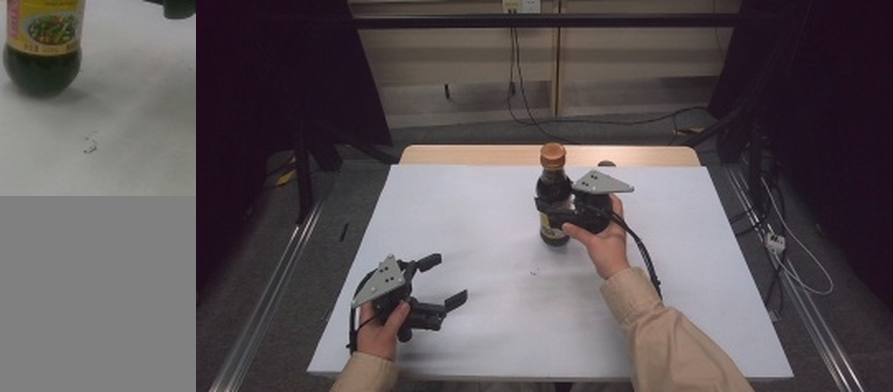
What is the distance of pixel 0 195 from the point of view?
211mm

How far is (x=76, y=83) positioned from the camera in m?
0.36

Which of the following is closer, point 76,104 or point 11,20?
point 11,20

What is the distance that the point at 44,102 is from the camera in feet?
1.03

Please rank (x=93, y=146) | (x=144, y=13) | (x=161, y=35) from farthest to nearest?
(x=144, y=13) → (x=161, y=35) → (x=93, y=146)

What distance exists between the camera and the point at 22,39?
280 mm

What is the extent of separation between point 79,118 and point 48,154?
0.06 m

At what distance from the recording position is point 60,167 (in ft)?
0.80

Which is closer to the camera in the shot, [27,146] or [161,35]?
[27,146]

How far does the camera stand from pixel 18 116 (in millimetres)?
288

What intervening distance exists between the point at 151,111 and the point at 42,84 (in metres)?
0.10

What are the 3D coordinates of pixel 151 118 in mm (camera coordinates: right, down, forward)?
(42, 16, 321)

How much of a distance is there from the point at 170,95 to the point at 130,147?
106 millimetres

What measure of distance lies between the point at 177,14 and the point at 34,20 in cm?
11.8

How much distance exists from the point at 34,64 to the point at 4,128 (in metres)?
0.06

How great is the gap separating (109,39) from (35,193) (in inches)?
11.46

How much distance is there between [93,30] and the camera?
0.50 meters

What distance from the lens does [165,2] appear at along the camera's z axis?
31.6cm

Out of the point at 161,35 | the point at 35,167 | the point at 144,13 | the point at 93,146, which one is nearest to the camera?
the point at 35,167

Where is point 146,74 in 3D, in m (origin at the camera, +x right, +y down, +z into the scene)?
(0.047, -0.024, 0.399)

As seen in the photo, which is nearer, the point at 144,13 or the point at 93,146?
the point at 93,146

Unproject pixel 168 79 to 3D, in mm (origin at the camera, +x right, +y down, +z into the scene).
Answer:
(69, -18, 396)

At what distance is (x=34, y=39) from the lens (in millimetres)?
279
